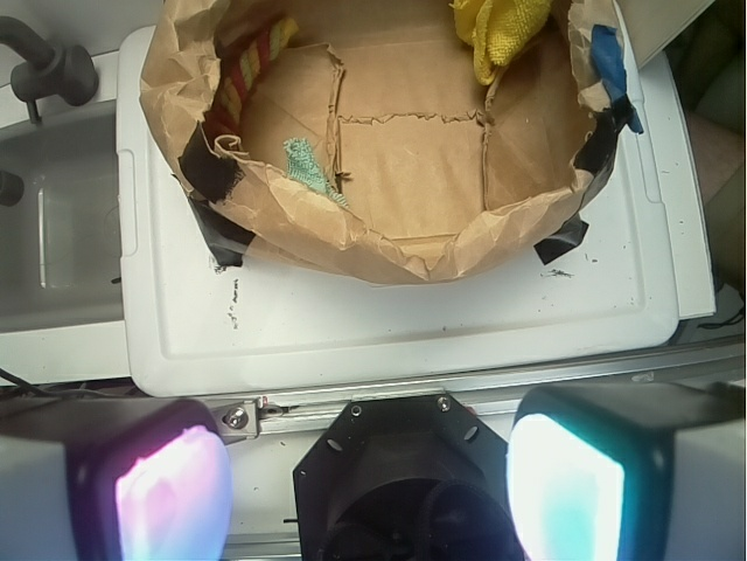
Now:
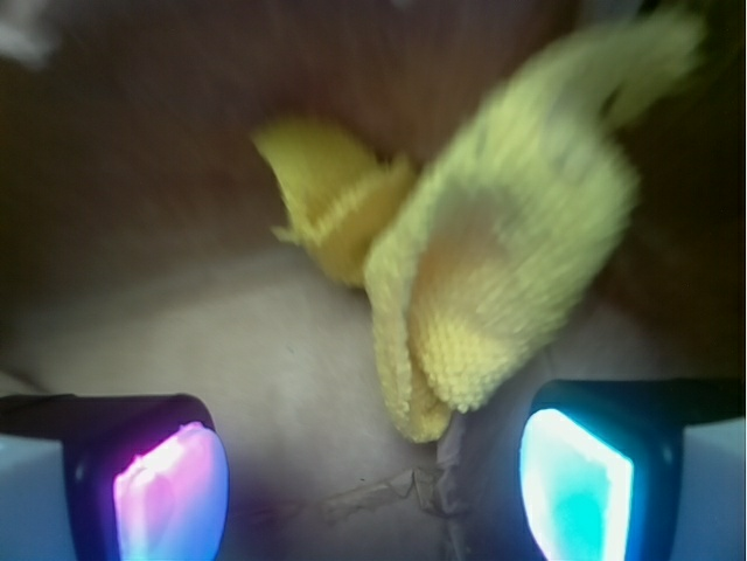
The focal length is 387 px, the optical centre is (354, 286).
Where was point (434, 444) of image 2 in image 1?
[485, 103]
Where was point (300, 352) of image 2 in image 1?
[438, 64]
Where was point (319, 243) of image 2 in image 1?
[459, 12]
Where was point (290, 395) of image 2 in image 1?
[433, 78]
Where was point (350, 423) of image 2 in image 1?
[454, 91]
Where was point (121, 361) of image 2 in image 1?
[368, 57]
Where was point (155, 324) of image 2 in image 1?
[381, 45]
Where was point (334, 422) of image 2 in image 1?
[448, 90]
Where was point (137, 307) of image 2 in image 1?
[374, 38]
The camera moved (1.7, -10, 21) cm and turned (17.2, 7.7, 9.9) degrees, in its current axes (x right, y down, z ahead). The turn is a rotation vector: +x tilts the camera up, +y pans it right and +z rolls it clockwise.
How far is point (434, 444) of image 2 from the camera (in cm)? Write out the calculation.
Match in image 1: (485, 103)
Lens distortion: small
Corrected for the turn = (485, 103) rotated by (-17.2, -7.7, -9.9) degrees = (400, 221)
Disparity in y = 221 − 444 = -223 px
Pixels from centre = 221 − 286 = -65 px
Depth = (focal length × move down − pixels from centre × move ahead) ÷ disparity = (387 × (-10) − (-65) × 21) ÷ (-223) = (-3870 − (-1365)) ÷ (-223) = -2505 ÷ (-223) = 11.2 cm
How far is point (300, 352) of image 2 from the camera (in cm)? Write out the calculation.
Match in image 1: (438, 64)
Lens distortion: small
Corrected for the turn = (438, 64) rotated by (-17.2, -7.7, -9.9) degrees = (353, 195)
Disparity in y = 195 − 352 = -157 px
Pixels from centre = 195 − 286 = -91 px
Depth = (focal length × move down − pixels from centre × move ahead) ÷ disparity = (387 × (-10) − (-91) × 21) ÷ (-157) = (-3870 − (-1911)) ÷ (-157) = -1959 ÷ (-157) = 12.5 cm
